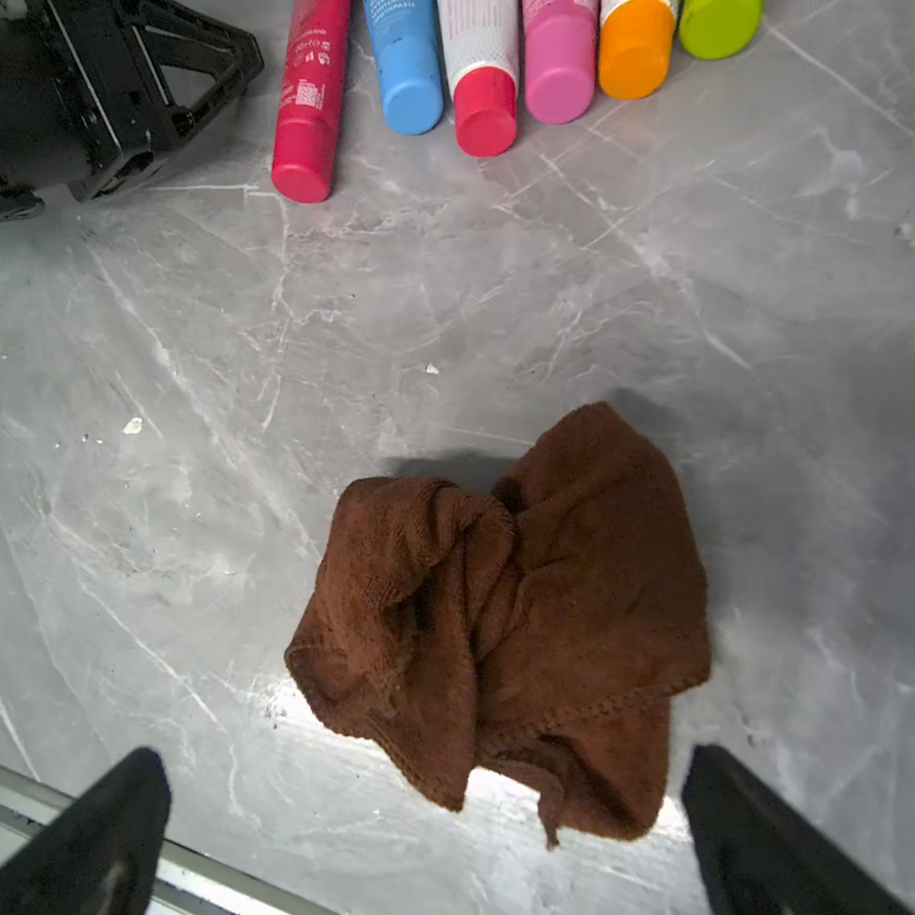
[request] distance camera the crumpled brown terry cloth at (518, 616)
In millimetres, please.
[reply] Roughly 206 mm.
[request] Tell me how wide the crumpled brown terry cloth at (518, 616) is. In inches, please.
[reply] The crumpled brown terry cloth at (518, 616): about 5.8 in.
